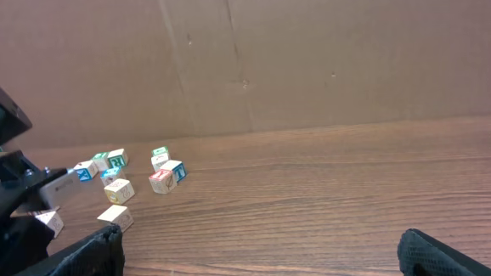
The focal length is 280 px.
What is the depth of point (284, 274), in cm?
29.1
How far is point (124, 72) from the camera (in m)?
0.654
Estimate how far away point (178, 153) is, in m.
0.614
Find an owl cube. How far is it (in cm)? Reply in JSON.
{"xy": [172, 166], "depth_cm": 49.4}
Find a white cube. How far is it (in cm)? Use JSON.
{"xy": [161, 179], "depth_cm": 46.1}
